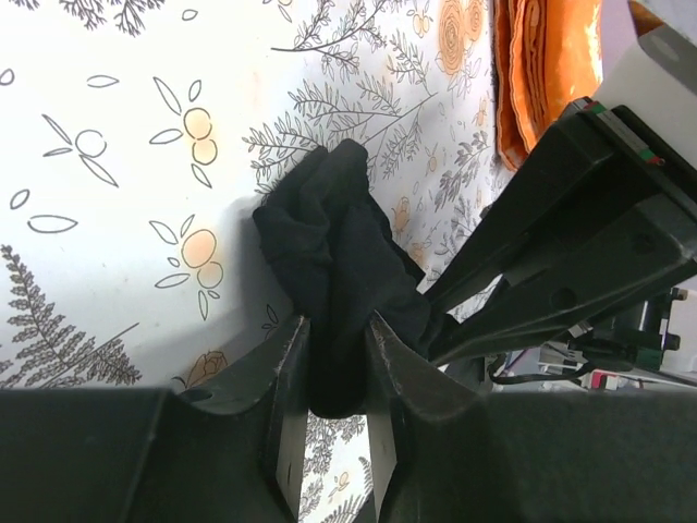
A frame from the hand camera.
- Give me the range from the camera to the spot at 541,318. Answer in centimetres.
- 16.2 centimetres
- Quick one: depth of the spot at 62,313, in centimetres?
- 10.1 centimetres
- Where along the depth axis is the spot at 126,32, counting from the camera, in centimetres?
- 10.3 centimetres
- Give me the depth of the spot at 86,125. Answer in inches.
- 3.9 inches
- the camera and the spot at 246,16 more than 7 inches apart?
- nope
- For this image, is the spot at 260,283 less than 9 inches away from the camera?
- yep
